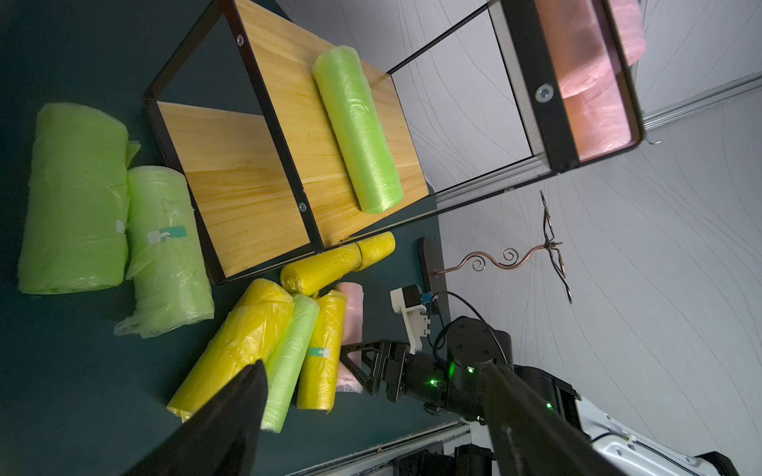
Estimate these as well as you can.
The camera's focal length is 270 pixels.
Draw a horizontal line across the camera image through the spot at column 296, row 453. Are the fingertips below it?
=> no
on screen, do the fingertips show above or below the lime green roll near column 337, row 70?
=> below
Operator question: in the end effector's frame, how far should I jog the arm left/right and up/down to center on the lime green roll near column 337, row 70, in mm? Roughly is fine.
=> 35 mm to the left; 100 mm up
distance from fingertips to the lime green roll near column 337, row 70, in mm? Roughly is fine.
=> 235 mm
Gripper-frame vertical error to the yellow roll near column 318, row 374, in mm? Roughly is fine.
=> 219 mm down
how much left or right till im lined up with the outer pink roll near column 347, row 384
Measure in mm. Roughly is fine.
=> 41 mm to the left
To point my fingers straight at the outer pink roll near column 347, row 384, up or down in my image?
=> down
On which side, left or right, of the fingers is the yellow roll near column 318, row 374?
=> left
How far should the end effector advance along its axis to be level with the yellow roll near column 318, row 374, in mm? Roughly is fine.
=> 163 mm
